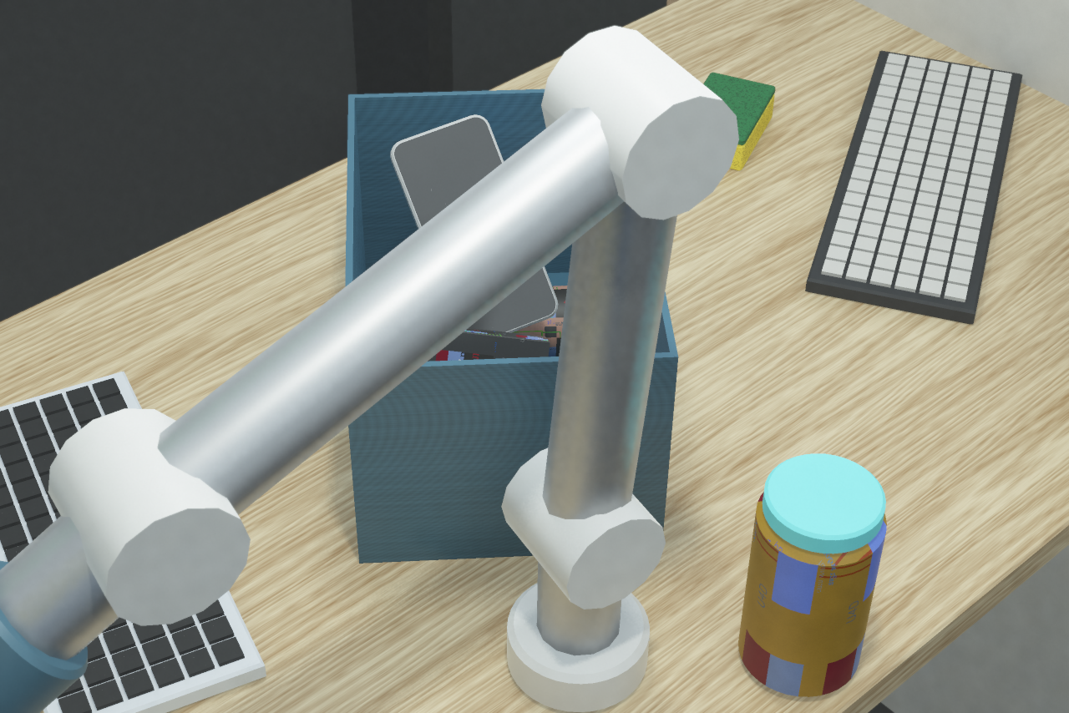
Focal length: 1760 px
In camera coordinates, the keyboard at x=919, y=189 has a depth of 146 cm.
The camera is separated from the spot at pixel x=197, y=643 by 108 cm.
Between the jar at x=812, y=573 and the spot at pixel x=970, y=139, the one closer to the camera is the jar at x=812, y=573.
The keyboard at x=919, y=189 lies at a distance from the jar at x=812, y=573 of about 55 cm.
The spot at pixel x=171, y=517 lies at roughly 74 cm from the camera.
